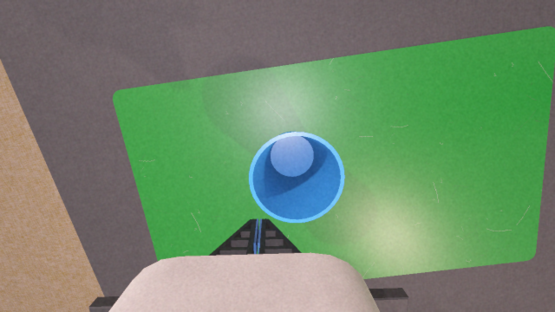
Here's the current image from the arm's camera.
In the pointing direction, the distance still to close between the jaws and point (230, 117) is 12.2 cm.
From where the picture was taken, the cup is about 28.2 cm away.
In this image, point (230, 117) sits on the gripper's left.
